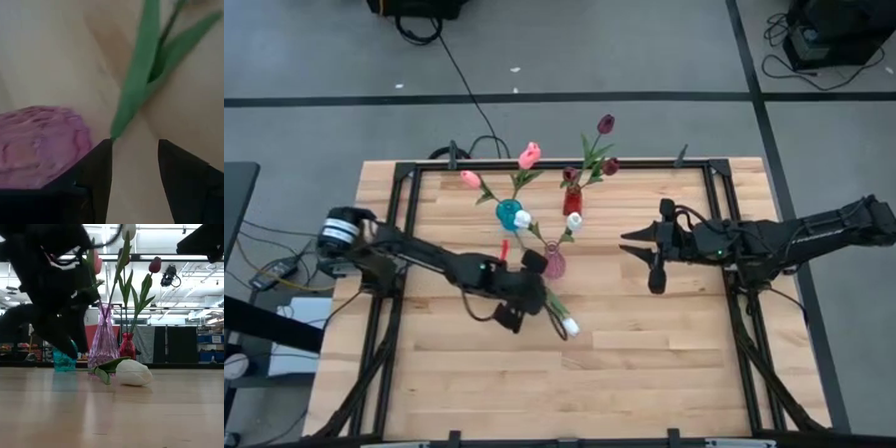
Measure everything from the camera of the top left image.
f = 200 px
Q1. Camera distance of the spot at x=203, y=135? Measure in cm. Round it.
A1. approximately 13 cm

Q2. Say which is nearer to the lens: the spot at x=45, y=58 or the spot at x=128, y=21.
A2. the spot at x=128, y=21

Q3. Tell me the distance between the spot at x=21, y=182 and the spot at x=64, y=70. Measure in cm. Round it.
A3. approximately 10 cm

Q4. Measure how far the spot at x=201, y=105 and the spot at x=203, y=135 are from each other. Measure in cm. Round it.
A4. approximately 2 cm

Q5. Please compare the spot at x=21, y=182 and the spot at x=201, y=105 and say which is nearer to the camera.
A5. the spot at x=201, y=105

